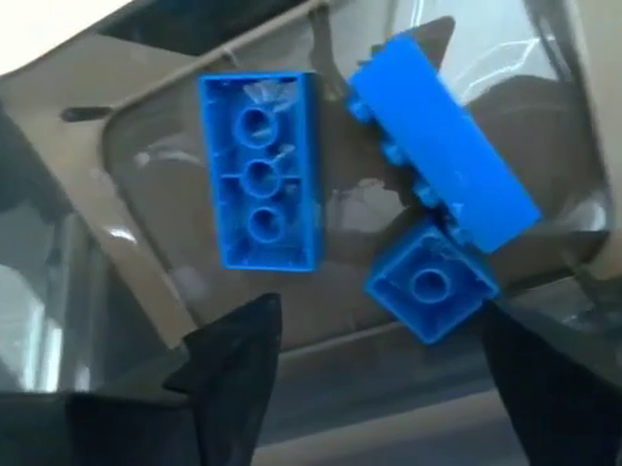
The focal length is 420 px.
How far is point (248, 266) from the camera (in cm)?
14.6
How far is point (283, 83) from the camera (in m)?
0.13
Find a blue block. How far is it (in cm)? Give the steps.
Location: (257, 104)
Opposite edges: (212, 176), (315, 169)
Size in the image = sqrt((315 - 212)^2 + (176 - 169)^2) = 103 px
Real size: about 3.3 cm
Depth = focal length * real size / size in the image = 420 * 3.3 / 103 = 13.5 cm
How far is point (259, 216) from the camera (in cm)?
14.6
